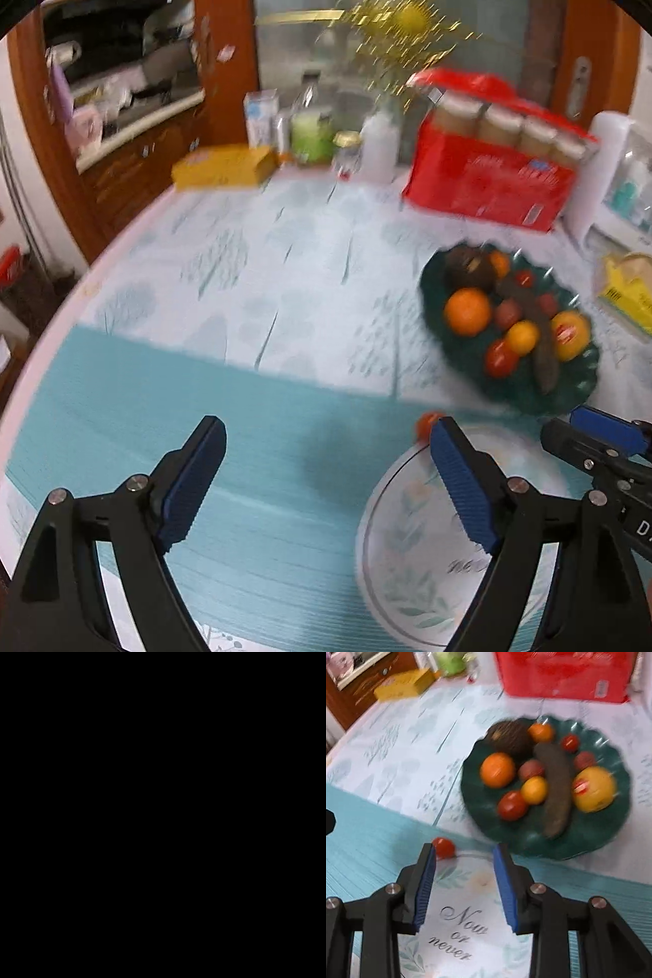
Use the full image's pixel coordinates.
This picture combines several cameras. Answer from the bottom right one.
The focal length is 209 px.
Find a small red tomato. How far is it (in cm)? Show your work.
Position in the image: (445, 847)
Edge pixels: (441, 837), (448, 859)
Span in the image = √((448 − 441)² + (859 − 837)²) = 23 px
True span ≈ 2.8 cm
Distance = focal length × true span / span in the image = 209 × 2.8 / 23 = 25.4 cm
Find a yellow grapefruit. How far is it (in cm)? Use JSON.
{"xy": [595, 789], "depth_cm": 19.9}
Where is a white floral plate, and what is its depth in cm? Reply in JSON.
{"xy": [463, 935], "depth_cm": 19.5}
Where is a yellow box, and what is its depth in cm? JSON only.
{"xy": [405, 684], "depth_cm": 52.2}
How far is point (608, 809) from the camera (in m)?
0.215
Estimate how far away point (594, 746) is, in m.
0.268
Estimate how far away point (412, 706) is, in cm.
51.7
